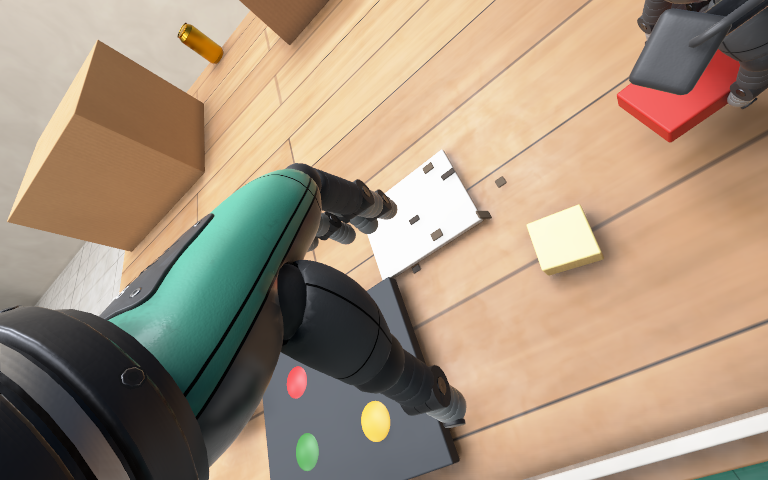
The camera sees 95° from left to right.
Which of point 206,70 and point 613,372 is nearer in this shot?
point 613,372

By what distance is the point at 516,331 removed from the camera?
0.376 m

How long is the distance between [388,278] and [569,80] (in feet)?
1.083

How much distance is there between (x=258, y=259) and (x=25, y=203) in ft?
4.055

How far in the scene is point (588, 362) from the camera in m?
0.329

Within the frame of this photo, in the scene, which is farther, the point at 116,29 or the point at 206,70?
the point at 116,29

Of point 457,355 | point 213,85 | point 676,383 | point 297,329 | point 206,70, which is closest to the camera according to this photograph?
point 297,329

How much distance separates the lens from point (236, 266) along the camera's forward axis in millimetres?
87

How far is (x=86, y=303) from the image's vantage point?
161.95 inches

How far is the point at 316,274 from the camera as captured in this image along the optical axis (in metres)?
0.101

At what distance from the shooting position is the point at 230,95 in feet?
3.506

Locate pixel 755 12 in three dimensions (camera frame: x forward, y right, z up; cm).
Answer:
(13.0, 13.7, 8.4)

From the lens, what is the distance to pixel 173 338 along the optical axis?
0.231 feet

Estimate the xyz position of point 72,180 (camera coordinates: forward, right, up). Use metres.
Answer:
(0.909, -0.806, 0.154)

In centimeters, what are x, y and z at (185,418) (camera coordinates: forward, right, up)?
(6.4, -3.6, -3.3)

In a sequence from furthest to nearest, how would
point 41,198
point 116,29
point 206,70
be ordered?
point 116,29
point 206,70
point 41,198

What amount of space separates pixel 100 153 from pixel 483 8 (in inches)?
36.64

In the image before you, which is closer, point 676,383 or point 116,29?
point 676,383

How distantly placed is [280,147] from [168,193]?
1.533 ft

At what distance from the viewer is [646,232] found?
33.3cm

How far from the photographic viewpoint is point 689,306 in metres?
0.299

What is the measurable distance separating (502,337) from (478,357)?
35 millimetres

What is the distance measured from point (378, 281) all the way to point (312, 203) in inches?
15.48
